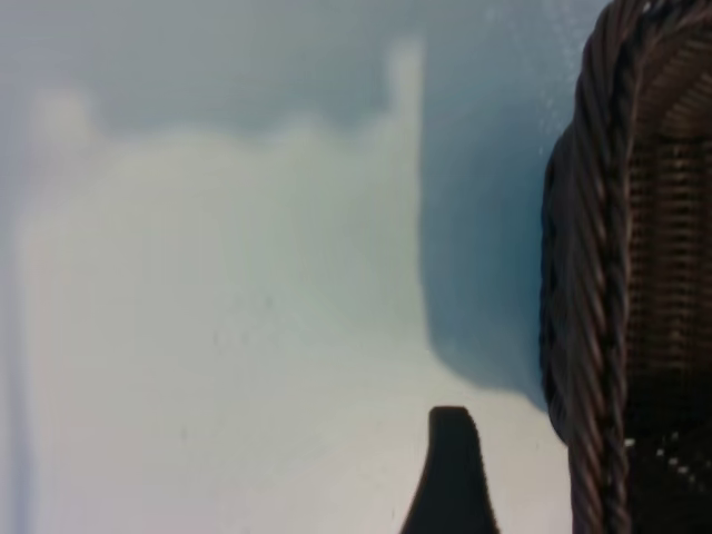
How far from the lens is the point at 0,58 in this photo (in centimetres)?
14.8

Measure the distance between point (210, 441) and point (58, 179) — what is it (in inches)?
3.27

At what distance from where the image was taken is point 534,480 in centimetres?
18.0

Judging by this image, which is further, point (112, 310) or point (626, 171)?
point (112, 310)

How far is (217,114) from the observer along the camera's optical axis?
6.12 inches

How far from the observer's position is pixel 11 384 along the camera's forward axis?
0.158 m

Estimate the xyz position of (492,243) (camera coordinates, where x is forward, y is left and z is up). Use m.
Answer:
(0.169, -0.038, 0.003)

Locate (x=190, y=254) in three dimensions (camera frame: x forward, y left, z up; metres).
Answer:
(0.159, 0.048, -0.001)

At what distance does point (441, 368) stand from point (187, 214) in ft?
0.281

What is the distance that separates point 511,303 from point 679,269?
47 mm

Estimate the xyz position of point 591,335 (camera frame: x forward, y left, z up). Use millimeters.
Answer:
(122, -48, -18)

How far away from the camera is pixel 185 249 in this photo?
159 mm

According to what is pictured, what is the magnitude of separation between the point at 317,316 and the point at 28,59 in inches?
3.97

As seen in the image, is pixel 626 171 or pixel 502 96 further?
pixel 502 96

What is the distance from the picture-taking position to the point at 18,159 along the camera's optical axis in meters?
0.151

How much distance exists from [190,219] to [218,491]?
3.13 inches

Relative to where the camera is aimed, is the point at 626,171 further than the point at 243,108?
No

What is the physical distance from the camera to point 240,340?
6.45 inches

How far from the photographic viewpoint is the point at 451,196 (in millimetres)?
166

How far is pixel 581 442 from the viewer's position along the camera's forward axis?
4.87 inches
